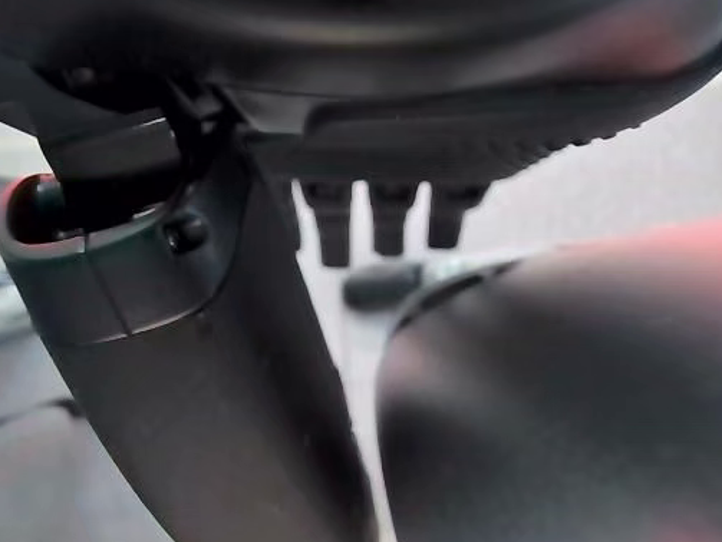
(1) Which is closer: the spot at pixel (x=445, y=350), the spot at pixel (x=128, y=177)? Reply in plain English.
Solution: The spot at pixel (x=128, y=177) is closest.
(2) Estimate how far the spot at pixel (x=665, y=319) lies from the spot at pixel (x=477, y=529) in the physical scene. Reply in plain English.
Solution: Straight line: 43 millimetres.
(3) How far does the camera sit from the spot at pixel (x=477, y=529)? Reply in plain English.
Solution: About 66 millimetres.
